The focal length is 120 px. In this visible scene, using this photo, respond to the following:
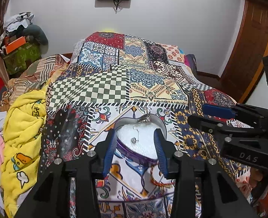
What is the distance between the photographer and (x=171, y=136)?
239mm

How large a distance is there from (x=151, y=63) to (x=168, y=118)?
43.2cm

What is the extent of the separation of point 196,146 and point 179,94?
0.518 ft

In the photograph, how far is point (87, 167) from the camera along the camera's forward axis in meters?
0.064

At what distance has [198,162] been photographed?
0.067m

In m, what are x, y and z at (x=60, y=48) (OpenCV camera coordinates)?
(-1.014, -0.805, 1.166)

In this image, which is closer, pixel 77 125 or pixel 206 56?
pixel 77 125

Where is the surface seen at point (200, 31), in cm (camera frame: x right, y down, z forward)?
(96.3, -110.6, 118.2)

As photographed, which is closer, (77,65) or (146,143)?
(146,143)

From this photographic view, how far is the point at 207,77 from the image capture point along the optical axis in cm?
180.8

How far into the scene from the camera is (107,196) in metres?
0.145

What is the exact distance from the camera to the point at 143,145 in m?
0.191

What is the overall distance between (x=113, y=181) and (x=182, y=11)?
171.4cm

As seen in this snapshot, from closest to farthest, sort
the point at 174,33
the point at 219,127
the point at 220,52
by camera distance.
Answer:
the point at 219,127 → the point at 174,33 → the point at 220,52

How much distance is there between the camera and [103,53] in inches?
21.92

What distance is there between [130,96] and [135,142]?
132mm

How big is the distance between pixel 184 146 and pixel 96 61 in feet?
1.662

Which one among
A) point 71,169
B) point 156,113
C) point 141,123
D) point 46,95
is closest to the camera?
point 71,169

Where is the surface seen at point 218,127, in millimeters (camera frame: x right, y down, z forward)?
(87, 20, 95)

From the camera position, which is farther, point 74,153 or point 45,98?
point 45,98

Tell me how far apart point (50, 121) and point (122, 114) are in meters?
0.199

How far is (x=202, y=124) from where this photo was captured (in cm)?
12.0

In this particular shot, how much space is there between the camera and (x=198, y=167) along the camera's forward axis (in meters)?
0.063
